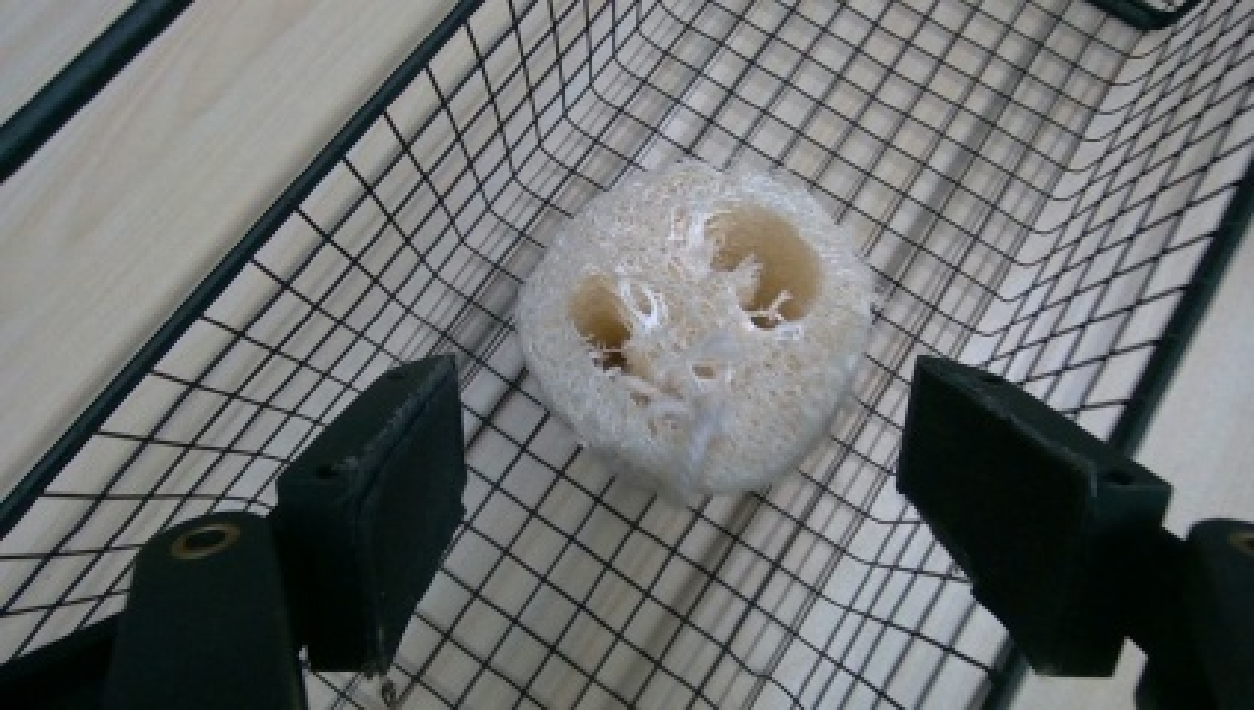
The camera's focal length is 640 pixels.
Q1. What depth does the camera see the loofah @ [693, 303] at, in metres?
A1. 0.11 metres

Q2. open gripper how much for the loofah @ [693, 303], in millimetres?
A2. 57 millimetres

